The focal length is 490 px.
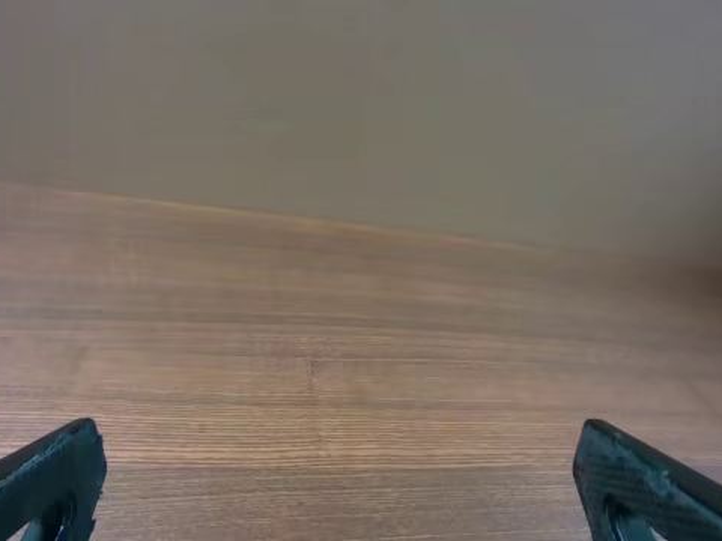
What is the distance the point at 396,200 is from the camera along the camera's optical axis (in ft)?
2.111

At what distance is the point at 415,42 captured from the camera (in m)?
0.538

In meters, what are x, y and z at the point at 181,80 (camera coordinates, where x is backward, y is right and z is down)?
(-0.517, -0.194, -0.205)

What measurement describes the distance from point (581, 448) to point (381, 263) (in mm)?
468

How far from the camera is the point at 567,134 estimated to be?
24.90 inches

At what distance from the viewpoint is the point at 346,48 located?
52.9 centimetres

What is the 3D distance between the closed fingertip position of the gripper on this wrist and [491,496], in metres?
0.257

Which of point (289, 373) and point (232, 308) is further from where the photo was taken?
point (232, 308)

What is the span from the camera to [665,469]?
7.4 centimetres

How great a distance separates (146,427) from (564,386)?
1.114 feet

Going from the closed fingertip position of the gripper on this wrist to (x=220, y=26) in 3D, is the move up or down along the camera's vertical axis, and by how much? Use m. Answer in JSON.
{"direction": "up", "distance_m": 0.285}

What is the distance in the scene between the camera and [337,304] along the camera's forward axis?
1.537 feet

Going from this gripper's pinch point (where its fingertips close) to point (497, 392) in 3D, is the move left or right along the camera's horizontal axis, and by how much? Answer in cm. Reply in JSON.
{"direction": "right", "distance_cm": 11.6}

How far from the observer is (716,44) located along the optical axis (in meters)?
0.599

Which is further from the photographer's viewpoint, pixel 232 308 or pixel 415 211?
pixel 415 211

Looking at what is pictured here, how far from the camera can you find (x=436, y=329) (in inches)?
18.38

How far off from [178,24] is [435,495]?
0.490m

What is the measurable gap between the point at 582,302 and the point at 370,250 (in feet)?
0.854

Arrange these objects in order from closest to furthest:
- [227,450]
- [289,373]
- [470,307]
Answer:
[227,450] → [289,373] → [470,307]

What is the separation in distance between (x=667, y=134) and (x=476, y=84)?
28.6 centimetres

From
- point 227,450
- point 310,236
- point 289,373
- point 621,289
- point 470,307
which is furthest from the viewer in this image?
point 621,289

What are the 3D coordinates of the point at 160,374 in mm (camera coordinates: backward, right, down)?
(-338, -141, 74)

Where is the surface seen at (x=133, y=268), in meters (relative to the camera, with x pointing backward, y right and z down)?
(-0.443, -0.211, -0.002)

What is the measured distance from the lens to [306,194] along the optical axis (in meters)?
0.616

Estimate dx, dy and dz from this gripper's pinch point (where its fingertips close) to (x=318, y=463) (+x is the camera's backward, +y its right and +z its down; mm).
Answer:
(-208, -23, 87)

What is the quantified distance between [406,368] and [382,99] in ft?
1.059

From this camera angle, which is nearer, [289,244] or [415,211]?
[289,244]
